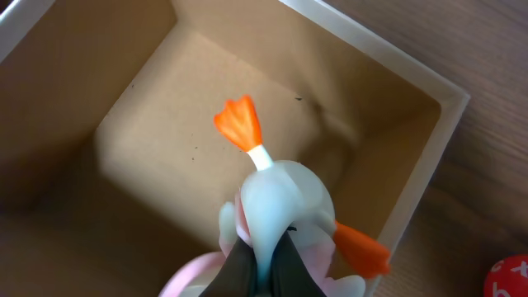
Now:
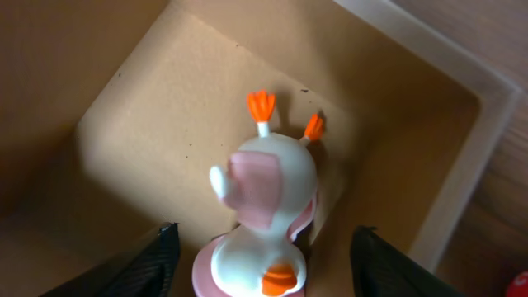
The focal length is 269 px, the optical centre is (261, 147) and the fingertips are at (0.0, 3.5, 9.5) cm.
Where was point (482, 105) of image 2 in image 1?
[441, 109]
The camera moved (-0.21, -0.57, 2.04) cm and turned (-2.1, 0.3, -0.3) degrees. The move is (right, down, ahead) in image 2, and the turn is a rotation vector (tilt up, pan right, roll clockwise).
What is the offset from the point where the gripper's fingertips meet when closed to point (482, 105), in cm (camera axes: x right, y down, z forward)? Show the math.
In image 1: (441, 109)
Lens distortion: small
Corrected for the turn = (441, 109) rotated by (2.1, -0.3, 0.3) degrees = (440, 100)
Disparity in x = 440 - 482 = -42 px
Pixels from centre = 440 - 261 = 179 px
Depth = (focal length × move right - pixels from centre × move ahead) / disparity = (269 × (-0.21) - 179 × 2.04) / (-42) = (-56.49 - 365.16) / (-42) = -421.65 / (-42) = 10.0 cm
Right of the camera = (x - centre x) × depth / focal length = (482 - 261) × 10.0 / 269 = 8.2 cm
Down from the camera = (y - centre y) × depth / focal length = (105 - 147) × 10.0 / 269 = -1.6 cm
From the fingertips = (right, down, depth) - fingertips = (8.2, -1.6, 10.0) - (0.0, 3.5, 9.5) = (8.2, -5.1, 0.5) cm
Is that point where the fingertips would close? no
